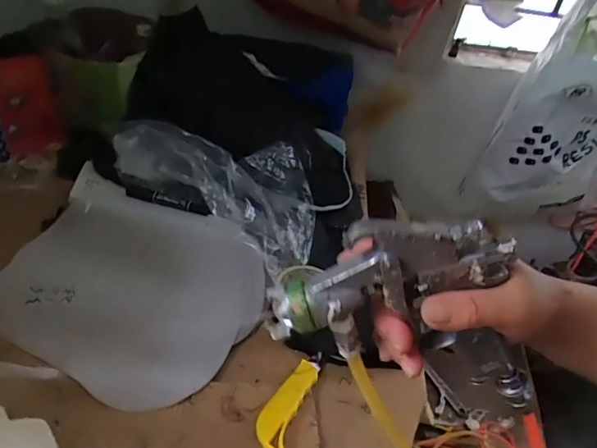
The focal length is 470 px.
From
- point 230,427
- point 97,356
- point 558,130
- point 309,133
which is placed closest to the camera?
point 230,427

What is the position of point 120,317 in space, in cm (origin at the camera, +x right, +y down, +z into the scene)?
(-24.9, 13.1, 65.3)

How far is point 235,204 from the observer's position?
742 mm

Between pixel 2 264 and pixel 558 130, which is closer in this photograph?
pixel 2 264

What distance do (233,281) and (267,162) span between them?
0.766 feet

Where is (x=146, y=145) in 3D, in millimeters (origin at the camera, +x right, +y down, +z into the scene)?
(-242, -124, 741)

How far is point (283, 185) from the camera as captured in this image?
813 millimetres

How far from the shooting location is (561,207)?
1.34 m

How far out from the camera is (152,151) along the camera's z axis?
74.3 cm

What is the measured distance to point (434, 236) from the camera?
244 millimetres

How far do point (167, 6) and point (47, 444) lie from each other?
956 millimetres

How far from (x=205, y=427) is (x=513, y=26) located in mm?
1199

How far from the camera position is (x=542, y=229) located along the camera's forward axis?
1497 millimetres

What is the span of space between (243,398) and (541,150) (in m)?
0.89

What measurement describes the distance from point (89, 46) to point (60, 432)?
69.6 cm

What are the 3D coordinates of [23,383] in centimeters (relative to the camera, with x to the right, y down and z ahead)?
(-33.2, 19.3, 56.4)

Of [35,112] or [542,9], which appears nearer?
[35,112]

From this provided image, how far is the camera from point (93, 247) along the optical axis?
66.9 cm

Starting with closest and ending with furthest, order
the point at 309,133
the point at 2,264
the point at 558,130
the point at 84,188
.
1. the point at 2,264
2. the point at 84,188
3. the point at 309,133
4. the point at 558,130

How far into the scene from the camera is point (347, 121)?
3.910 feet

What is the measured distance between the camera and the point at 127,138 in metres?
0.73

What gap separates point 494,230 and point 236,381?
3.504 ft

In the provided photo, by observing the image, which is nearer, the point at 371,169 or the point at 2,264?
the point at 2,264
